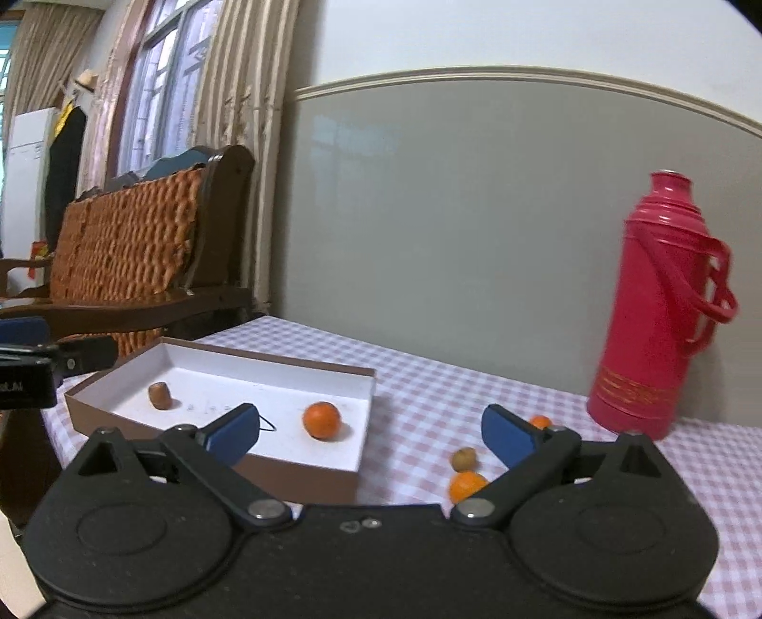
A gripper closing on the small orange fruit at <321, 417> needs an opening of about 4.0 centimeters.
The real-world distance between the small orange fruit at <321, 417> and the brown fruit at <160, 396> is approximately 19.5 centimeters.
